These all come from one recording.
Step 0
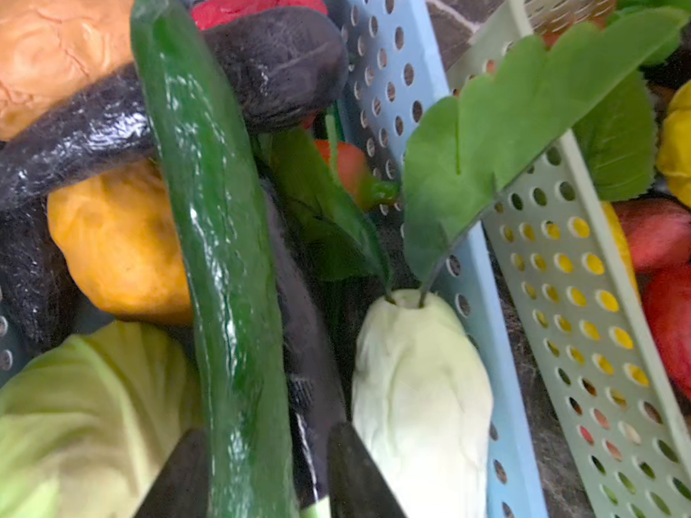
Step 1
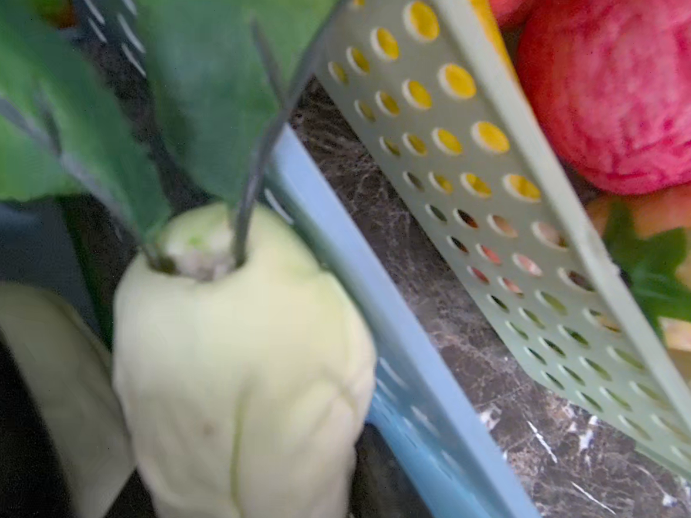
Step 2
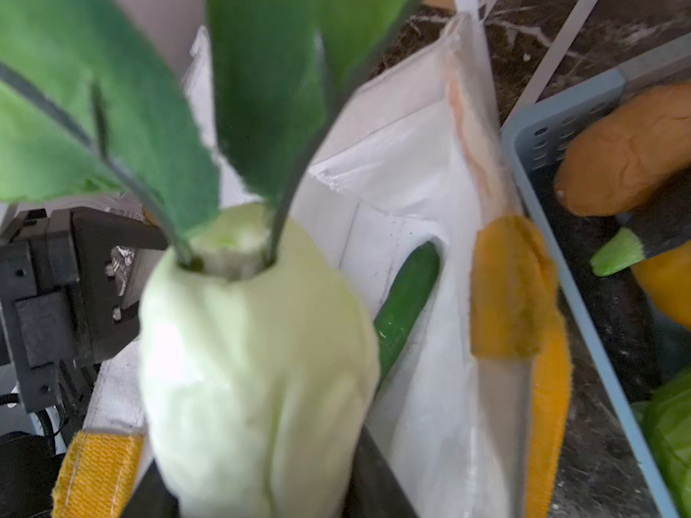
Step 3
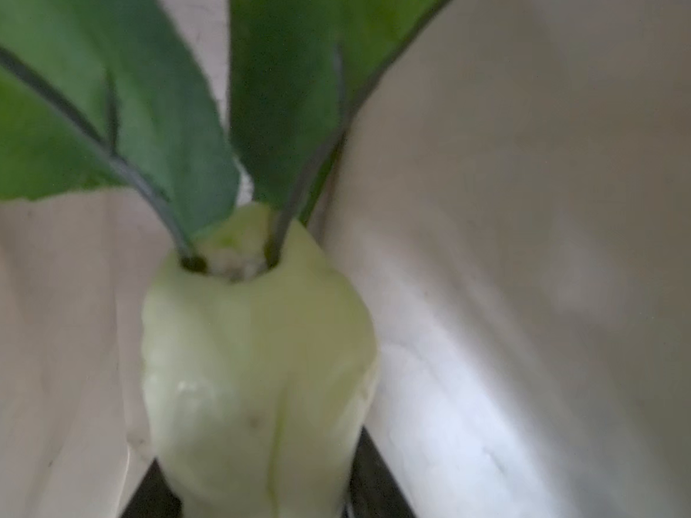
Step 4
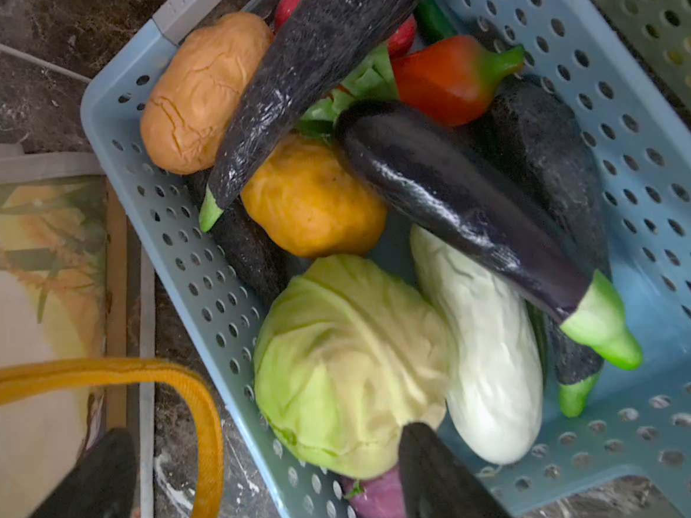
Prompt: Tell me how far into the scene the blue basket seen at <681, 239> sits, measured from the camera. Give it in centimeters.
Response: 19.0 cm

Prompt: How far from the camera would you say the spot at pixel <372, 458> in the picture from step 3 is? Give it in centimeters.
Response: 8.5 cm

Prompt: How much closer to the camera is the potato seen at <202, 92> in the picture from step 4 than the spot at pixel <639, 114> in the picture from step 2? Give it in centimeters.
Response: 5.6 cm

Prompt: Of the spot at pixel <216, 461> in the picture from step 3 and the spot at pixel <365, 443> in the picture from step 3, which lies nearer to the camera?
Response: the spot at pixel <216, 461> in the picture from step 3

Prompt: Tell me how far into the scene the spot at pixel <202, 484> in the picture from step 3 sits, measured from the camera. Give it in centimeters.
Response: 6.2 cm

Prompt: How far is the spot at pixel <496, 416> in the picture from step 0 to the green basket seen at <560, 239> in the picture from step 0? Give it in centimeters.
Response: 8.1 cm

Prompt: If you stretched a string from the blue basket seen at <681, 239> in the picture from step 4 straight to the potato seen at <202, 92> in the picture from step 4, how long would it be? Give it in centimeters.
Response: 21.6 cm

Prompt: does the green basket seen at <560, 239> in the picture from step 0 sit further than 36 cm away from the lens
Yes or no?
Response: no

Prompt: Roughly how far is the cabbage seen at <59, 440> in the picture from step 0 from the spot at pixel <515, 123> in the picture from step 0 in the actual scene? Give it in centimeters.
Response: 16.4 cm

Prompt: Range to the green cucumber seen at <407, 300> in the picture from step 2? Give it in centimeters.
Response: 33.0 cm

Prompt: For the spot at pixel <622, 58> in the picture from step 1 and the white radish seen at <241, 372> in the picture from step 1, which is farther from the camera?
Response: the spot at pixel <622, 58> in the picture from step 1

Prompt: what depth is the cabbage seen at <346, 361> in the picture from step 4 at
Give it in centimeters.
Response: 16.9 cm

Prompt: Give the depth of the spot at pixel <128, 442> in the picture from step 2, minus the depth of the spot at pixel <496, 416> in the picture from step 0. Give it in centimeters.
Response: 3.1 cm

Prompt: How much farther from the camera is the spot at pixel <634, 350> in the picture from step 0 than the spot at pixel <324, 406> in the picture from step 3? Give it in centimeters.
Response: 11.9 cm

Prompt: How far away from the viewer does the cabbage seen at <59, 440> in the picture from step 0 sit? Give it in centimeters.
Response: 10.6 cm

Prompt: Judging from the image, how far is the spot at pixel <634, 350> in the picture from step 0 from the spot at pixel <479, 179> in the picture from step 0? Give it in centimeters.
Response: 10.0 cm

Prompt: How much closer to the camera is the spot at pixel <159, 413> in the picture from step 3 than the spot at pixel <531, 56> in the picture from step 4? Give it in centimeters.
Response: 14.5 cm

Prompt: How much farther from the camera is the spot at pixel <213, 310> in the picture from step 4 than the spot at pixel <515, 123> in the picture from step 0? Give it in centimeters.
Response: 8.3 cm

